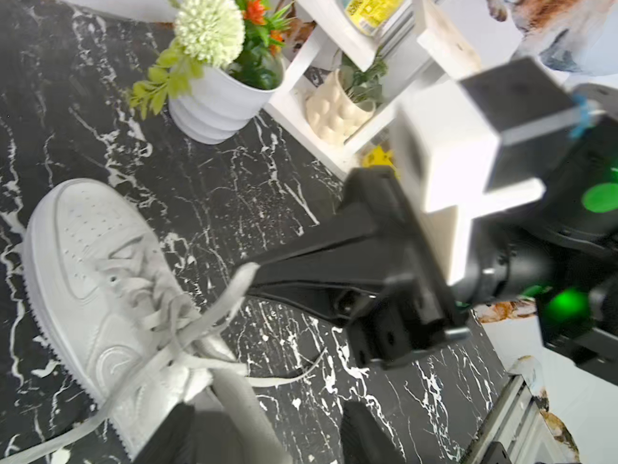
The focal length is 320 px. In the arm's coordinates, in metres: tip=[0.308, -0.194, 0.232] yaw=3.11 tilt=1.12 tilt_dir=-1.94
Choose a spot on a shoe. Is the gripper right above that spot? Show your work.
Shoe: at (146, 355)
Spot straight below the gripper: (135, 434)
Offset right in the image ≈ -0.008 m (measured parallel to the ground, though from here the point appears right of the landing spot)
Offset up in the image ≈ 0.042 m
Image right, in the arm's axes = (cos(yaw), sin(yaw)) = (cos(3.11), sin(3.11)) = (-1.000, 0.032)
Image up, in the arm's axes = (-sin(yaw), cos(yaw)) = (-0.032, -1.000)
Move = offset right × image right + offset up × image up = -0.008 × (-1.000, 0.032) + 0.042 × (-0.032, -1.000) = (0.007, -0.042) m
Target = tip + move = (0.308, -0.194) + (0.007, -0.042) = (0.315, -0.236) m
Distance to move = √(0.007² + (-0.042)²) = 0.043 m
Lined up (within 0.02 m)? 0.043 ≥ 0.02, so no
